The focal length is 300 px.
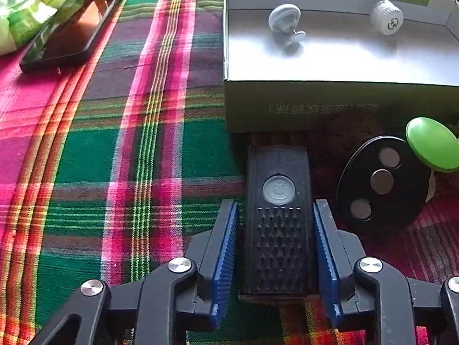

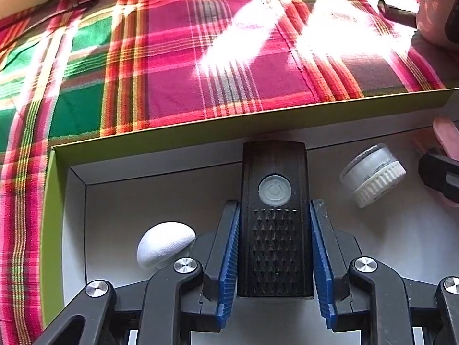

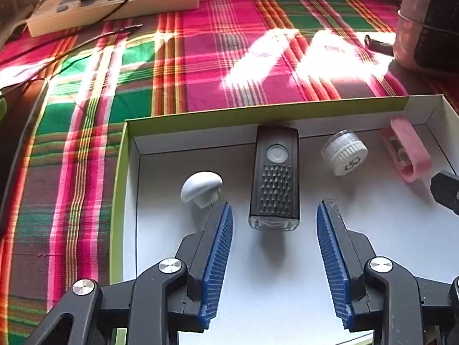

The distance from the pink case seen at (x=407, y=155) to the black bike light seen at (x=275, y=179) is 102 mm.
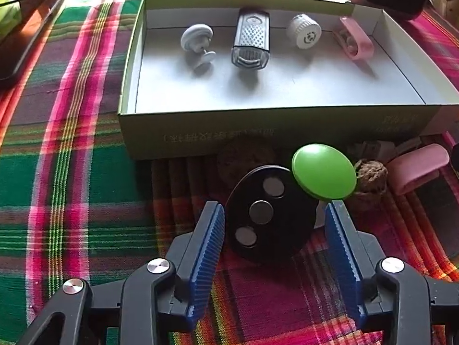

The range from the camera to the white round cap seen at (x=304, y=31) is 239 mm.
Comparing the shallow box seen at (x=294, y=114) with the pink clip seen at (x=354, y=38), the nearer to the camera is the shallow box.
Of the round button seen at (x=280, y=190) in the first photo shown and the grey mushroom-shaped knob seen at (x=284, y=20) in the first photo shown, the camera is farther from the grey mushroom-shaped knob.
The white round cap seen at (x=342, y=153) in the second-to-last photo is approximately 26 mm in width.
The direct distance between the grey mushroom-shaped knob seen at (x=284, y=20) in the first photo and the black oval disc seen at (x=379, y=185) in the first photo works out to 144 mm.
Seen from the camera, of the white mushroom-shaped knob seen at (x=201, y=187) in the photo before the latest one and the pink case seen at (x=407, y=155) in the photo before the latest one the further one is the pink case.
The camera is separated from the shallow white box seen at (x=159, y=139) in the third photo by 185 mm.
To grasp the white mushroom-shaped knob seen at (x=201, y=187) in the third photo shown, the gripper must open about 22 mm.
